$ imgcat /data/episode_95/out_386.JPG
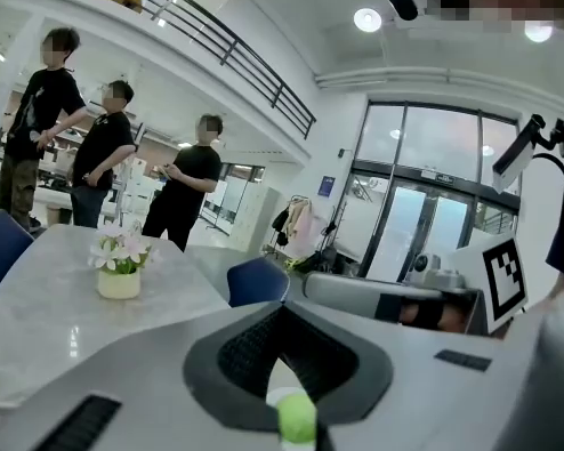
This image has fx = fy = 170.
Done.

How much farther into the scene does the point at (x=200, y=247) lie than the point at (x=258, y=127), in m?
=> ~0.46 m
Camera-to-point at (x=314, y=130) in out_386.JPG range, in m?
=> ~3.97 m
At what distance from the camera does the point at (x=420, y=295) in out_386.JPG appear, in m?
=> ~0.10 m
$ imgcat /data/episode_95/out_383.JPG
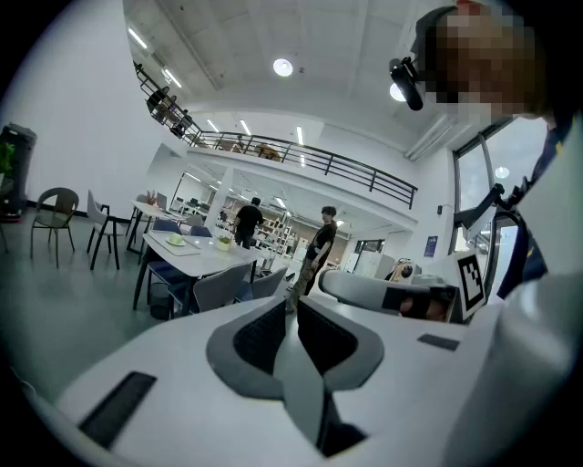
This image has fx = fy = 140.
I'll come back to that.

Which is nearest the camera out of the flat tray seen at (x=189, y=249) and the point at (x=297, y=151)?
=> the flat tray seen at (x=189, y=249)
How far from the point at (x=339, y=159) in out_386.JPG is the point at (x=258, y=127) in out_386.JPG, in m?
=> ~1.84 m
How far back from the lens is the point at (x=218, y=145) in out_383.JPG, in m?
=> ~3.99 m
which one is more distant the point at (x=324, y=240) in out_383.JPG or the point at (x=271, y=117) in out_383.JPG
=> the point at (x=271, y=117) in out_383.JPG
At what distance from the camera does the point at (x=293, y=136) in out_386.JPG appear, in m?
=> ~3.51 m
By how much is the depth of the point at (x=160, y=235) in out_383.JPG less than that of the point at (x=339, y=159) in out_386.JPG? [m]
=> 2.69 m
